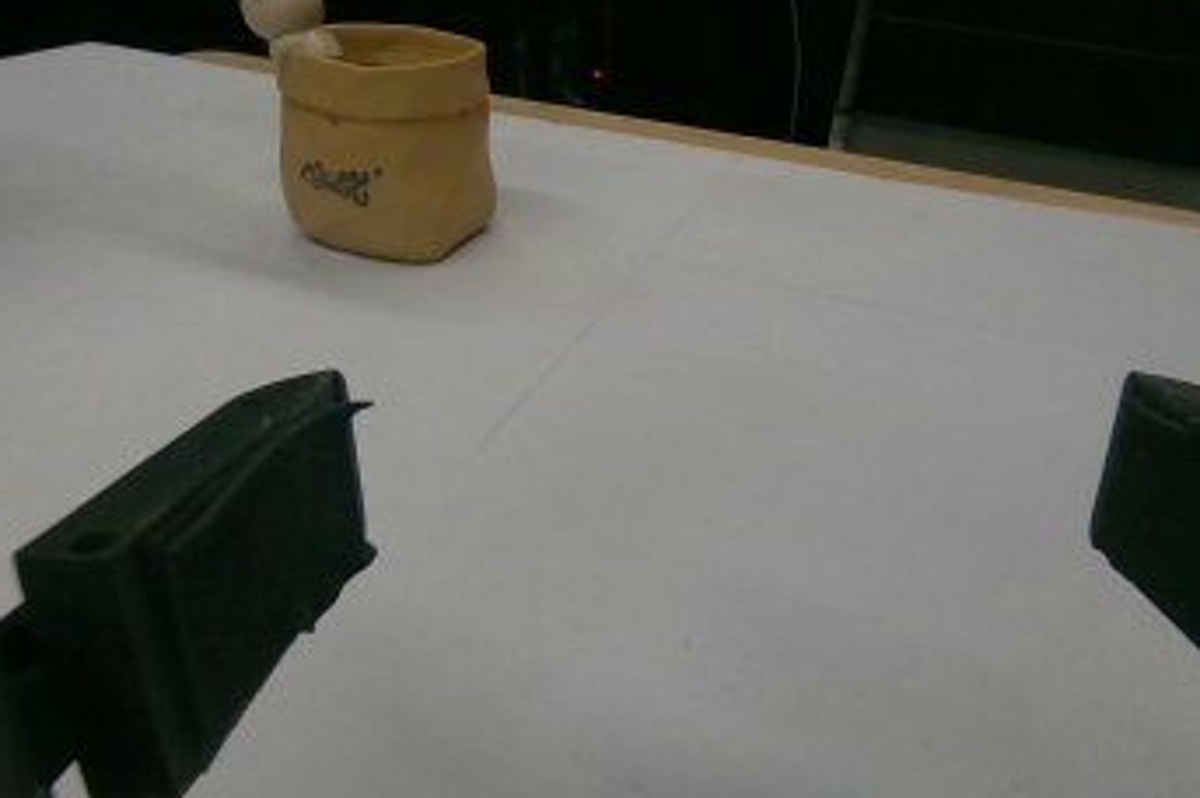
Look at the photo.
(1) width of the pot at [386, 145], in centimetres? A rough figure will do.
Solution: 8 cm
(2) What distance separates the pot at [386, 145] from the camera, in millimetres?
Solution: 277 mm
